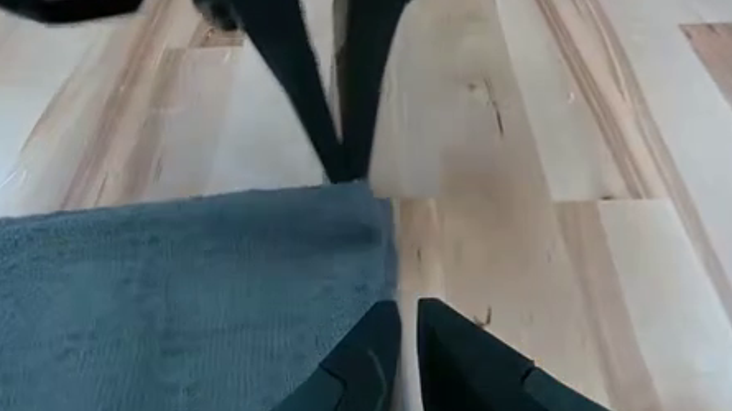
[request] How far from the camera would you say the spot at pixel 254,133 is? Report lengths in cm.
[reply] 23.9 centimetres
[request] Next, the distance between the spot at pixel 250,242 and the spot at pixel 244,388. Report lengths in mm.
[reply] 55 millimetres
